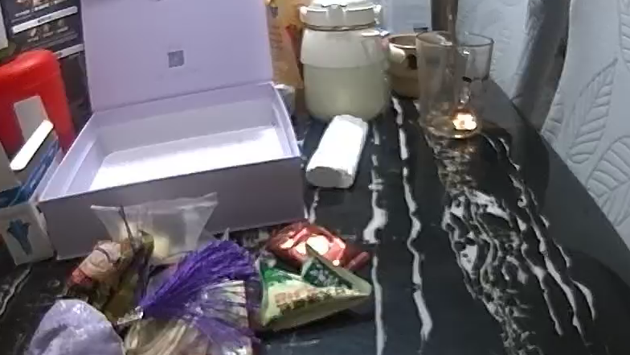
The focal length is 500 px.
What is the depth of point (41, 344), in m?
0.246
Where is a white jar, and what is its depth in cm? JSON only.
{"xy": [342, 47], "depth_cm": 51.4}
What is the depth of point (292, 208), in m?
0.405
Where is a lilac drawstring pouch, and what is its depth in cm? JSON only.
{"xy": [75, 349], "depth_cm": 24.2}
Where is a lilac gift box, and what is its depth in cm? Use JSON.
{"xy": [190, 113], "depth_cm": 55.7}
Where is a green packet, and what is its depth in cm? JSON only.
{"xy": [302, 299], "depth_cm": 30.3}
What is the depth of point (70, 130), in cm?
48.1
